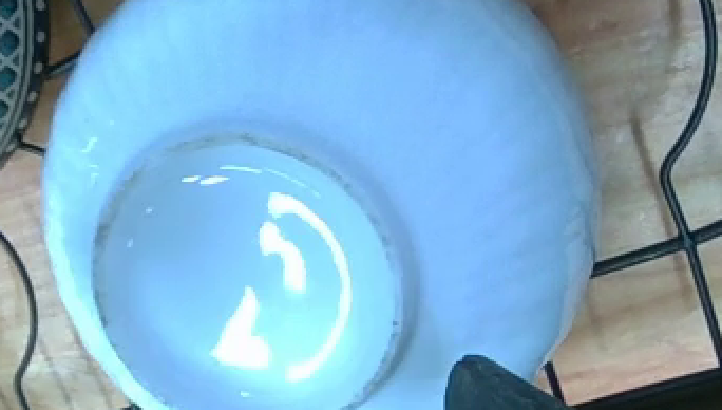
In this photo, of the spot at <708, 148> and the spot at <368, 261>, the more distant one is the spot at <708, 148>.
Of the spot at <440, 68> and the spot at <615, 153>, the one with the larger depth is the spot at <615, 153>.
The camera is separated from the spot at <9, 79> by 20.3 centimeters.
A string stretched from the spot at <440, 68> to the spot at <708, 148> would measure 9.4 centimeters.
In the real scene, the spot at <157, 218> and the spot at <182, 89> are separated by 2.3 centimeters, point to point.
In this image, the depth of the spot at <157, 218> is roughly 14.8 centimeters.
